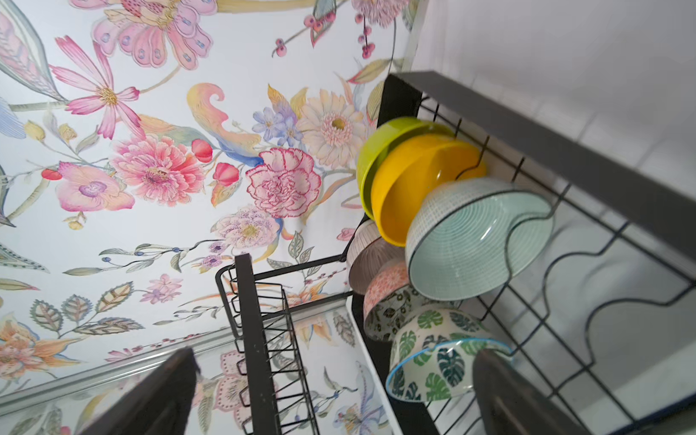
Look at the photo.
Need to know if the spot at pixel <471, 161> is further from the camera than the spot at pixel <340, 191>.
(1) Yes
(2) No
2
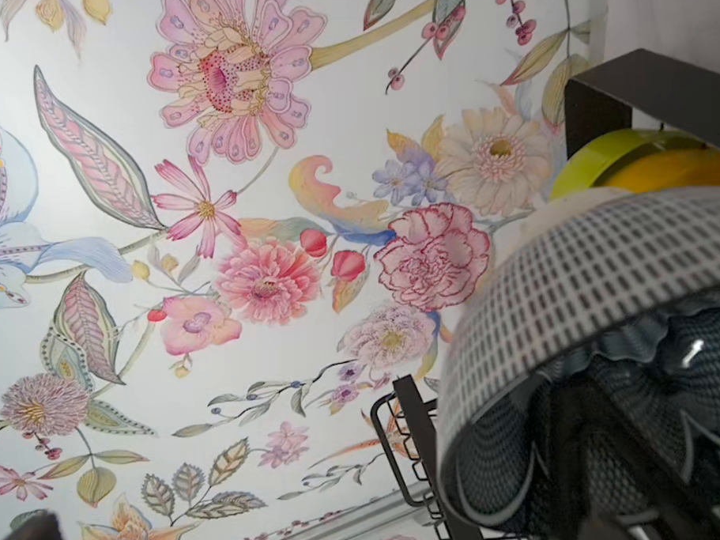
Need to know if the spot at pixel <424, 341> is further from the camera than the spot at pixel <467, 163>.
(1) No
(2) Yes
2
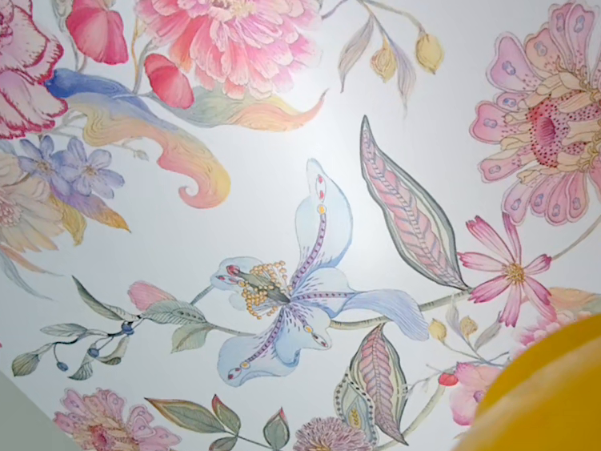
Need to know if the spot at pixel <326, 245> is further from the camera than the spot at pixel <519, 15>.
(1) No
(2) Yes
2
